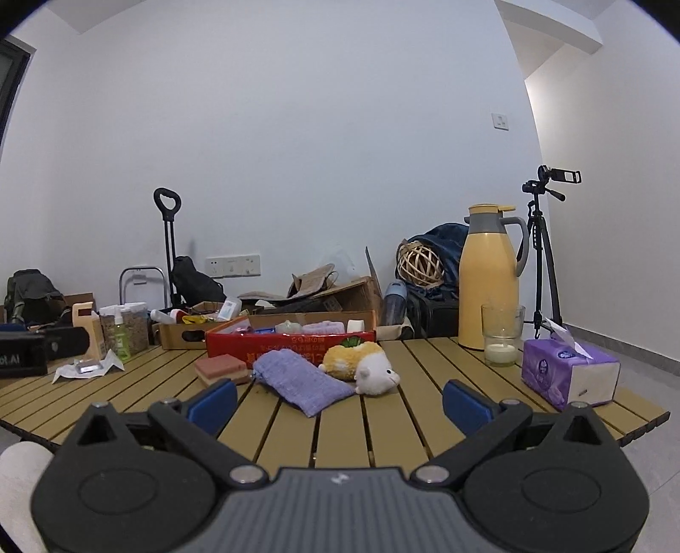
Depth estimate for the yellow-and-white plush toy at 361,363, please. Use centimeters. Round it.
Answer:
The camera is 47 centimeters from the yellow-and-white plush toy at 361,363.
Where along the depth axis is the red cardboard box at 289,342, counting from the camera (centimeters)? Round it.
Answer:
It's about 55 centimeters away.
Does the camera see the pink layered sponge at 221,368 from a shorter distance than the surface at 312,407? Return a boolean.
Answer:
false
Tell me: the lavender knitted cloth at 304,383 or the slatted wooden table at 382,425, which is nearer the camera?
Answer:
The slatted wooden table is closer to the camera.
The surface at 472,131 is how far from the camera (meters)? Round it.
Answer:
1.22 meters.
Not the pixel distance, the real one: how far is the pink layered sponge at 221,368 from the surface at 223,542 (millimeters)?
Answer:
Estimated: 480 millimeters.
